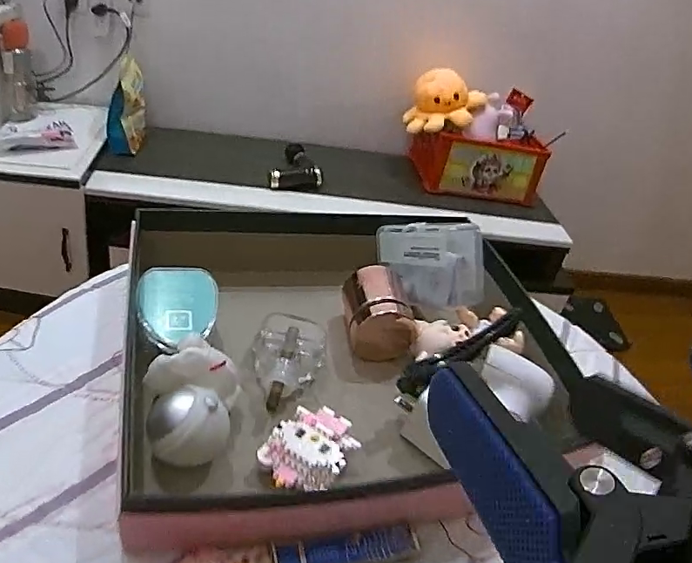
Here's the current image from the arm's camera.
Operator: Depth to the dark tray @ <285, 519>, please.
Robot: About 238 millimetres.
Operator: Depth to the silver ball @ <189, 423>, please.
Robot: About 258 millimetres.
Operator: Depth to the white rabbit toy @ <193, 371>, please.
Robot: About 279 millimetres.
Operator: Depth to pixel <270, 64>, please.
Robot: About 1297 millimetres.
Operator: Depth to the blue comb @ <346, 550>, please.
Robot: About 257 millimetres.
Operator: Depth to the copper cup @ <380, 315>, please.
Robot: About 361 millimetres.
Operator: So how far away from us is pixel <547, 346> in this picture?
Robot: Estimated at 365 millimetres.
Operator: How much farther from the camera is pixel <346, 181> than the teal case @ <176, 306>?
Robot: Pixel <346, 181> is 961 millimetres farther back.
